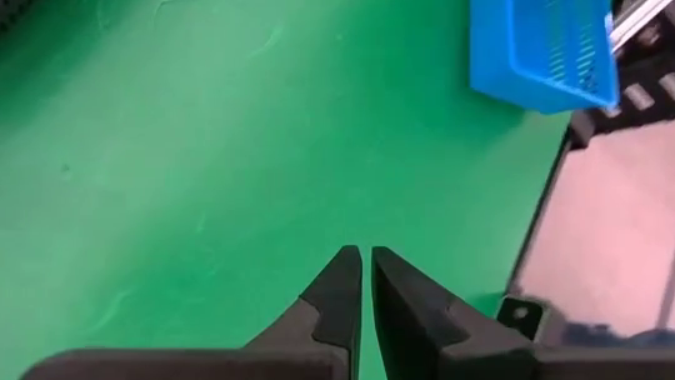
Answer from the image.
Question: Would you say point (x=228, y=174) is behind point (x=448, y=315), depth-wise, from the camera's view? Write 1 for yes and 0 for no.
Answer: 1

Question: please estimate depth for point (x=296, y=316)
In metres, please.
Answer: roughly 0.067 m

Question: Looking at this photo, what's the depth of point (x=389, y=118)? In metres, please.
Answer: roughly 0.314 m

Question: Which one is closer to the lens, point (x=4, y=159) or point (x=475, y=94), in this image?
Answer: point (x=4, y=159)

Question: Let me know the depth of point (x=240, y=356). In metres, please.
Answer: roughly 0.035 m

